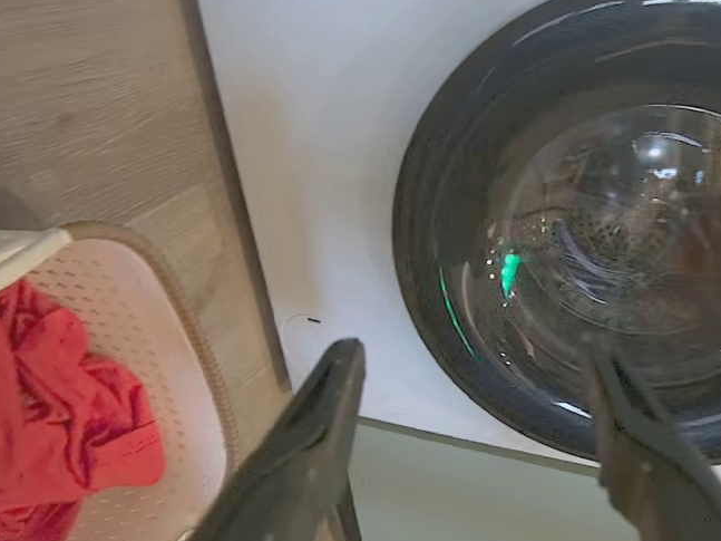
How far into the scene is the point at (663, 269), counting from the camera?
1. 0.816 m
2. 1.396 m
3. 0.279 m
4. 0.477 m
4
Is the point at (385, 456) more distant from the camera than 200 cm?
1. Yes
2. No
2
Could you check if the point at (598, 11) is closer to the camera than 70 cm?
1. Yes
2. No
1
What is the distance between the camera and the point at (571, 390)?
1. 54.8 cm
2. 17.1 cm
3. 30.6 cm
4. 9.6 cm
1
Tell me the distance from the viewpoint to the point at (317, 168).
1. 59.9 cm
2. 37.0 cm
1
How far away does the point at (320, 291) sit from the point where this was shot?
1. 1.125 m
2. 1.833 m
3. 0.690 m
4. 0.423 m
3
